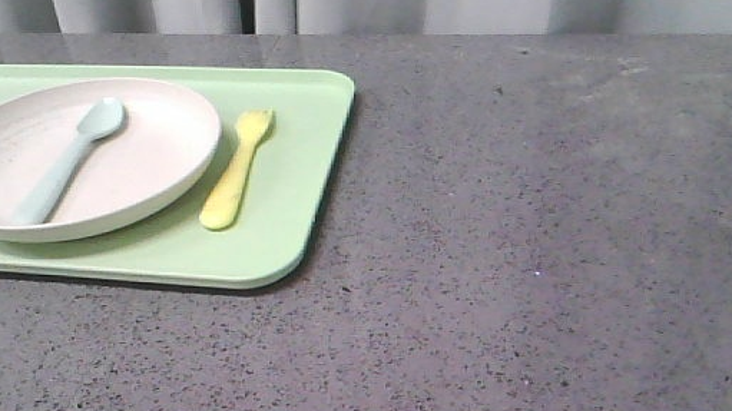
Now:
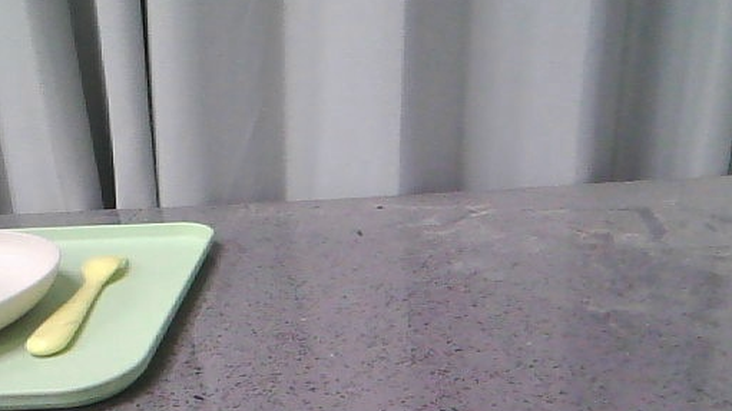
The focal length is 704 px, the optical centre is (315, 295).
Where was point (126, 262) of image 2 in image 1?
[274, 117]
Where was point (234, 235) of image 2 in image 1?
[373, 83]
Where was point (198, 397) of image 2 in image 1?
[346, 289]
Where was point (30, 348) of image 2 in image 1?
[204, 222]
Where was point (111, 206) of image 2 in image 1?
[250, 29]
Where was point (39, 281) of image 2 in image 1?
[206, 155]
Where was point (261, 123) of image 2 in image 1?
out of view
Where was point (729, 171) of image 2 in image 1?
out of view
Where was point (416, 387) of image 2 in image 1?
[538, 301]
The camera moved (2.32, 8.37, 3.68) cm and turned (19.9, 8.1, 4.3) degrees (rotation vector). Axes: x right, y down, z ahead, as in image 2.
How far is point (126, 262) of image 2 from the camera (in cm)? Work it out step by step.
Same point in image 1: (274, 117)
Lens distortion: small
With the camera's turn undone = (274, 117) rotated by (-19.9, -8.1, -4.3) degrees = (170, 372)
Shift in y = 372 - 262 = 110 px
Pixels from centre = 372 - 295 = 77 px
Depth = (focal length · move down - pixels from centre · move ahead) / shift = (704 · 8.37 - 77 · 3.68) / 110 = (5892.48 - 283.36) / 110 = 5609.12 / 110 = 51.0 cm
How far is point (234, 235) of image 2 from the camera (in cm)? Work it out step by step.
Same point in image 1: (373, 83)
Lens distortion: small
With the camera's turn undone = (373, 83) rotated by (-19.9, -8.1, -4.3) degrees = (266, 334)
Shift in y = 334 - 235 = 99 px
Pixels from centre = 334 - 295 = 39 px
Depth = (focal length · move down - pixels from centre · move ahead) / shift = (704 · 8.37 - 39 · 3.68) / 99 = (5892.48 - 143.52) / 99 = 5748.96 / 99 = 58.1 cm
